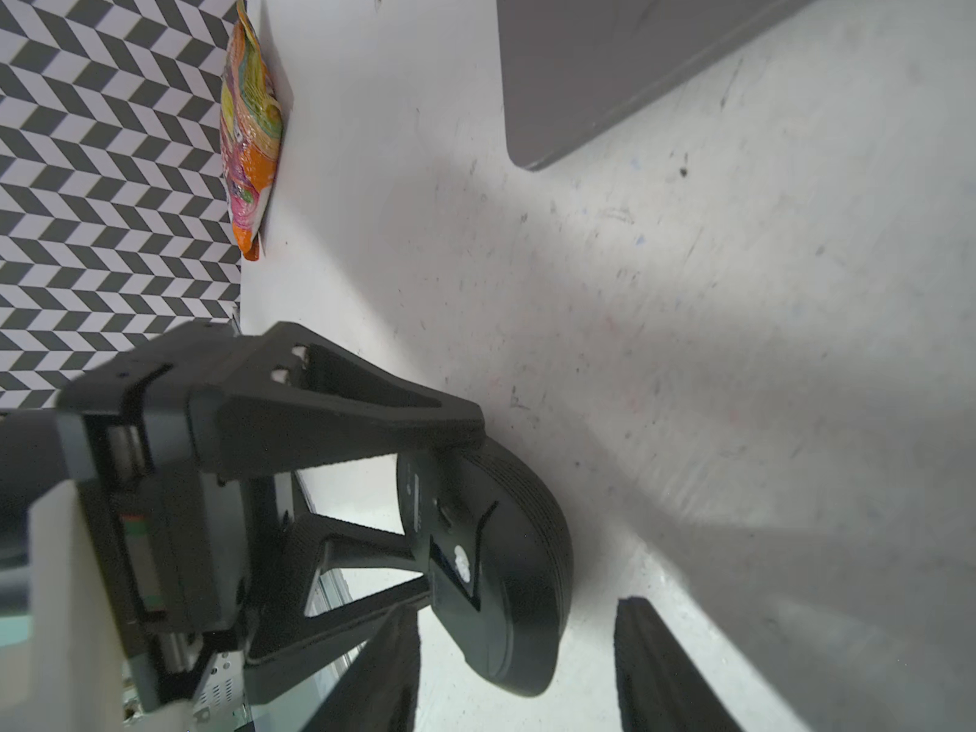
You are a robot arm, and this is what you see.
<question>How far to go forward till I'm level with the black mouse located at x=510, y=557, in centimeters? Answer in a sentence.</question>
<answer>The along-axis distance from the fingertips to the black mouse located at x=510, y=557 works out to 1.7 centimeters.</answer>
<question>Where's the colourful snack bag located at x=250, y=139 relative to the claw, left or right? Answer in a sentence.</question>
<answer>The lateral correction needed for the colourful snack bag located at x=250, y=139 is to the left.</answer>
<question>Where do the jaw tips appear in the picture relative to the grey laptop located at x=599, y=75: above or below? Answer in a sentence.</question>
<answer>The jaw tips appear below the grey laptop located at x=599, y=75 in the picture.</answer>
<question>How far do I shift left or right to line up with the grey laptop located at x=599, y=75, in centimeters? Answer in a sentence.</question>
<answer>Lining my fingers up with the grey laptop located at x=599, y=75 takes a sideways move of 2.7 centimeters right.</answer>
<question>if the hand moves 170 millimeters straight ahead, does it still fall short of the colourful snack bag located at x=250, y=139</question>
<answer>Yes.</answer>
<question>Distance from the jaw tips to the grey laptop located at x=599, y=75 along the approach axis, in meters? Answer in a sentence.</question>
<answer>The approach-axis offset between the TCP and the grey laptop located at x=599, y=75 is 0.061 meters.</answer>
